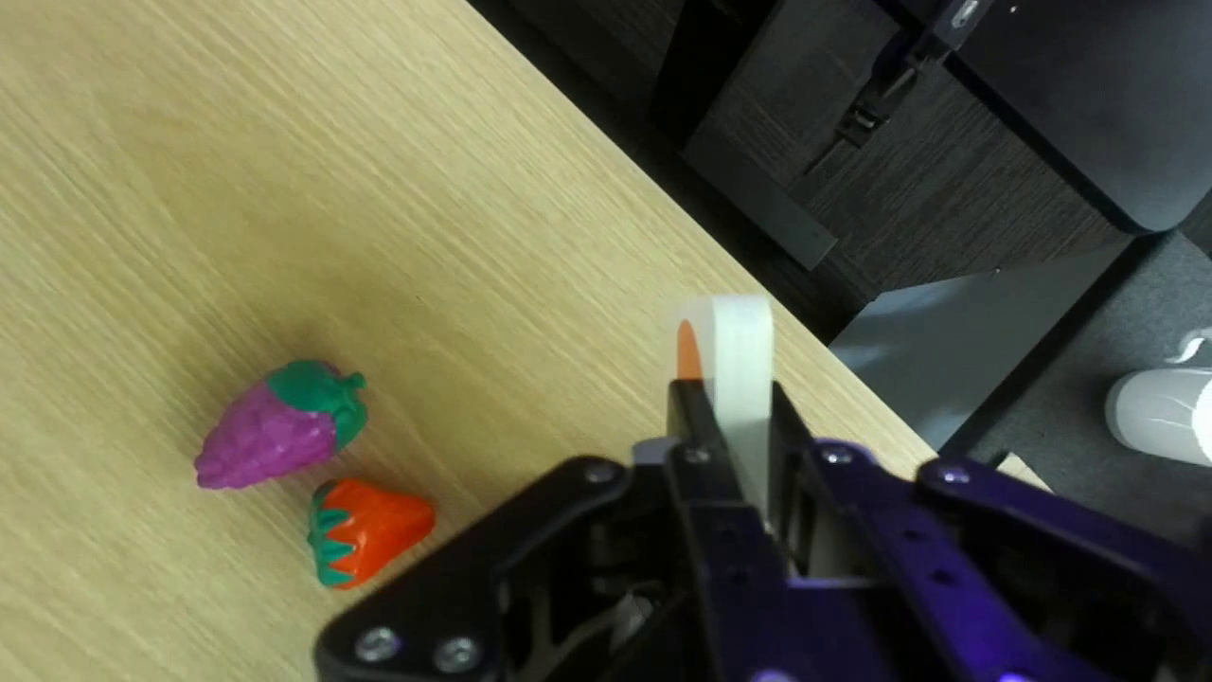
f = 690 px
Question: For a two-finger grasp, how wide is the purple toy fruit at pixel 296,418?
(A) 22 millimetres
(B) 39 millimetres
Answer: B

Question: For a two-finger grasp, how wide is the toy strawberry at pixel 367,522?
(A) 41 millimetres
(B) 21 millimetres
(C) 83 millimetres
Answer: A

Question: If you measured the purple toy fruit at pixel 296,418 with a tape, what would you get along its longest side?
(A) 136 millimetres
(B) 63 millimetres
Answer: B

